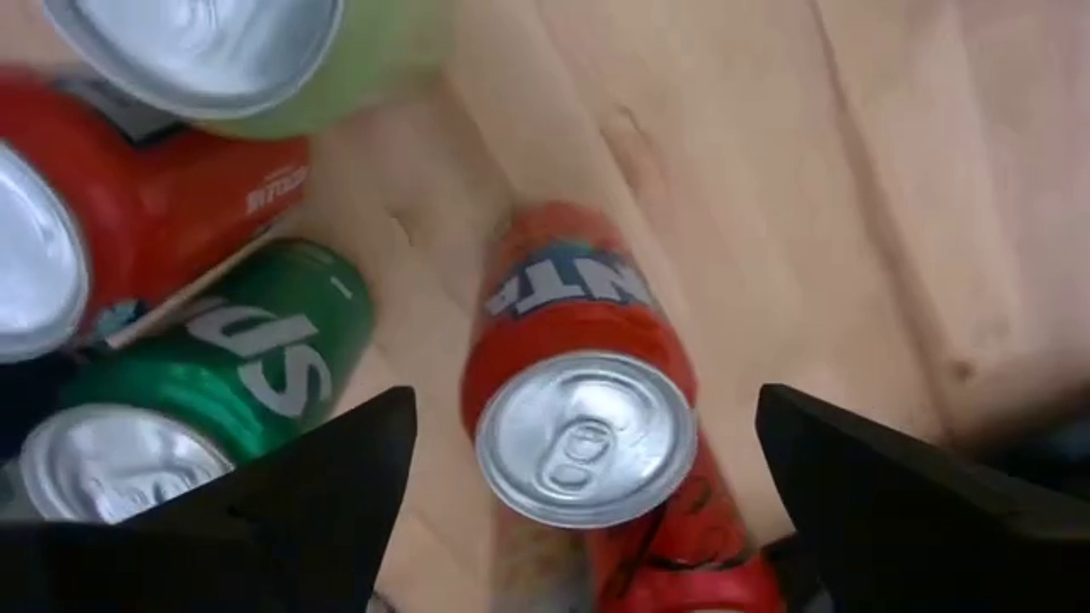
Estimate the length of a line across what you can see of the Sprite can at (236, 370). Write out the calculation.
Real span ≈ 12.8 cm
Opposite edges: (35, 504), (366, 285)
Span in the image = sqrt((366 - 35)^2 + (504 - 285)^2) = 397 px
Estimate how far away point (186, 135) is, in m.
0.14
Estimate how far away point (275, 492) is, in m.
0.06
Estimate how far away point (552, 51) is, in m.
0.20
